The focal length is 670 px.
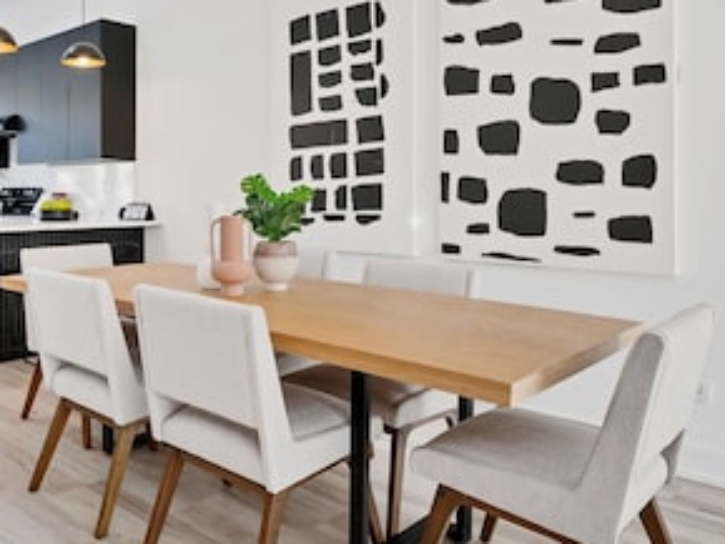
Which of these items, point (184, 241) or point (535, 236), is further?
point (184, 241)

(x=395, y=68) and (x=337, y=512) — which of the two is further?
(x=395, y=68)

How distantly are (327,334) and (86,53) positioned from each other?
315 centimetres

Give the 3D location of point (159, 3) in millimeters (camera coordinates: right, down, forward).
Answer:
(-1526, -2019, 4673)

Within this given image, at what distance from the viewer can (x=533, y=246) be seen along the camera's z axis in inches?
128

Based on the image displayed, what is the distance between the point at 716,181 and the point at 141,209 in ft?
11.8

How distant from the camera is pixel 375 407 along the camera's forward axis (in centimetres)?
237

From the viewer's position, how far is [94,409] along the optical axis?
2.27 meters

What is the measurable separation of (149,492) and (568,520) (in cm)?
157

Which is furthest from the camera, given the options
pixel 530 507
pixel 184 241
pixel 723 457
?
pixel 184 241

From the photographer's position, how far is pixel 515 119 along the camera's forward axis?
322 centimetres

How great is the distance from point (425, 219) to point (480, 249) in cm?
33

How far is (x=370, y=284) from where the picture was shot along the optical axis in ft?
9.73

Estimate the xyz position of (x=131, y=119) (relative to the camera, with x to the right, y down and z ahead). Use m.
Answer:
(-1.81, -1.20, 4.93)

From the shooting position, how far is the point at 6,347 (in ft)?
14.1

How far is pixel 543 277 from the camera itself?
10.8 feet

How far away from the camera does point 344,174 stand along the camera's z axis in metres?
3.80

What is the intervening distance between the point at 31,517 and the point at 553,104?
2671 mm

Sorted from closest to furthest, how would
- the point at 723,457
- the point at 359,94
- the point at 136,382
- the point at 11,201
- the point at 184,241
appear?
the point at 136,382
the point at 723,457
the point at 359,94
the point at 184,241
the point at 11,201

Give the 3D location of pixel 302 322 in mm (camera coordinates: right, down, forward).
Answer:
(-187, 135, 1975)

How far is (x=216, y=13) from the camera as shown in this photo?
4322mm

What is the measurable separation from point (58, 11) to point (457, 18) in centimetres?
392

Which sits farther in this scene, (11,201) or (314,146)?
(11,201)
